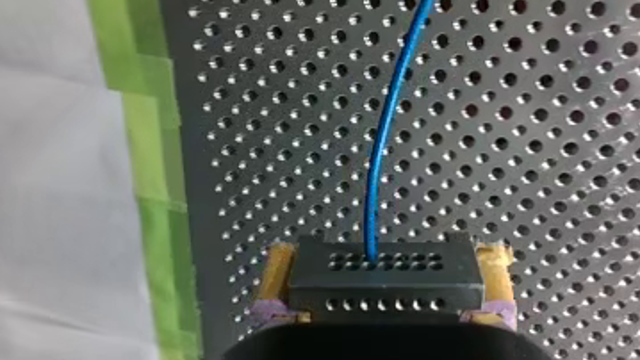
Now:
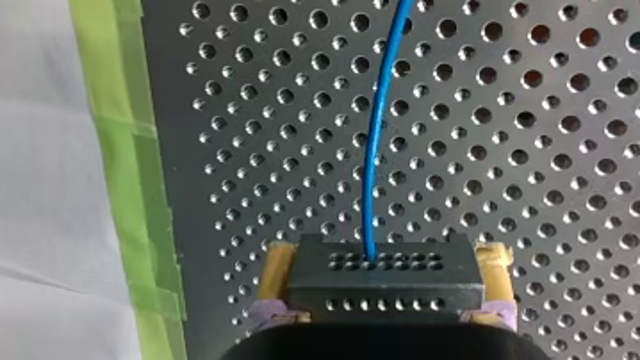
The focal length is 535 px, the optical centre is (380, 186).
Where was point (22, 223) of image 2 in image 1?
[65, 279]
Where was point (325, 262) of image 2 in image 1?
on the gripper
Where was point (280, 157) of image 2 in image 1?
[283, 225]
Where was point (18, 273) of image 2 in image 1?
[57, 321]
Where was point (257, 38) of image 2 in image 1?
[266, 141]
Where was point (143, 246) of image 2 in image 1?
[169, 296]
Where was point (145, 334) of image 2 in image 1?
out of view
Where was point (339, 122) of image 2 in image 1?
[328, 199]
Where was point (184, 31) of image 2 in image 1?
[211, 136]
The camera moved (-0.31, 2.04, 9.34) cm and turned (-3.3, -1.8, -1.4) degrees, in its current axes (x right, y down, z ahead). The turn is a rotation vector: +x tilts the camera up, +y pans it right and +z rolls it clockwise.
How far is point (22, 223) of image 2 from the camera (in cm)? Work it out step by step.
In image 1: (65, 279)
Lens distortion: small
With the camera's turn undone = (65, 279) rotated by (3.3, 1.8, 1.4) degrees = (88, 239)
Shift in x = 88 - 22 = 66 px
Pixels from centre = 88 - 380 = -292 px
Depth = (focal length * move right - pixels from centre * move ahead) / shift = (535 * (-0.31) - (-292) * 9.34) / 66 = (-165.85 - (-2727.28)) / 66 = 2561.43 / 66 = 38.8 cm
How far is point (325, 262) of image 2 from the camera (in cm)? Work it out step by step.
In image 1: it moves with the camera, so can't triangulate
Depth ~ 11.6 cm
